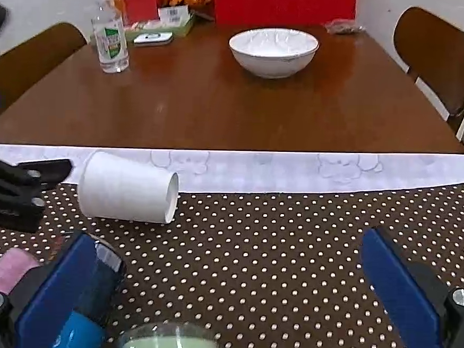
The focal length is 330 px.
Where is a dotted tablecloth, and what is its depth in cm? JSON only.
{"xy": [280, 262], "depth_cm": 27.4}
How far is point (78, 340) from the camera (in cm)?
17.1
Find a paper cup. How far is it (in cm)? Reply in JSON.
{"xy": [129, 188], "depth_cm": 29.8}
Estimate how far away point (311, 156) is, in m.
0.391
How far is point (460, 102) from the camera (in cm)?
59.0
